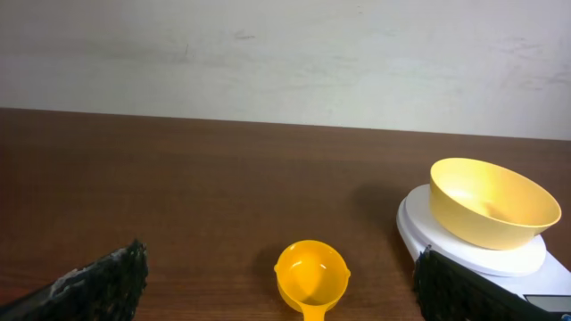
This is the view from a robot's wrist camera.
Q1. Needed: the hand-frame displacement taking the fingertips to the white scale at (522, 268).
A1. 0.23m to the right, then 0.15m down, then 0.13m forward

Q2. Say the move that gets the fingers lined up with the yellow scoop at (312, 271).
A2. 0.03m to the right, then 0.15m down

Q3. The pale-yellow bowl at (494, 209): still ahead of the fingertips after they advance 0.086m in the direction they face? (yes/no)
A3. Yes

Q4. Operator question: is the pale-yellow bowl on the right of the gripper? (yes/no)
A4. Yes

